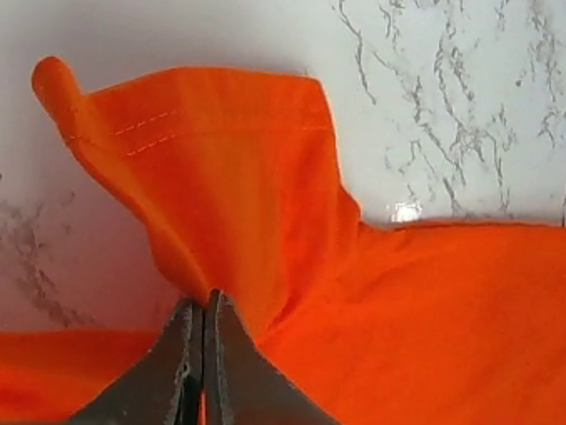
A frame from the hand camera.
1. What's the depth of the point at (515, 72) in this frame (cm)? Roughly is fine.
31
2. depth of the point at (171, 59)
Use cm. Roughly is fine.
24
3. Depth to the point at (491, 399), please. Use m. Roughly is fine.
0.33
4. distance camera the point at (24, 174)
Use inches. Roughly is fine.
9
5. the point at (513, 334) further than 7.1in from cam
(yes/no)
Yes.
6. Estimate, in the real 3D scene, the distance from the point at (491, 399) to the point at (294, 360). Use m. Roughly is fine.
0.11
